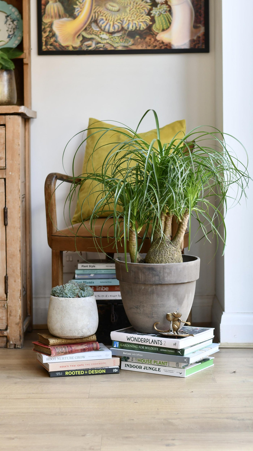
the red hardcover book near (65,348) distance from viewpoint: 2.05 m
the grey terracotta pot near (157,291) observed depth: 2.06 m
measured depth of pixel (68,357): 2.05 m
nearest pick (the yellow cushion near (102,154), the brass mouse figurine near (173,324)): the brass mouse figurine
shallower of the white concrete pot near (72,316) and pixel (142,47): the white concrete pot near (72,316)
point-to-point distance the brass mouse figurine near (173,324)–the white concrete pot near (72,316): 0.34 m
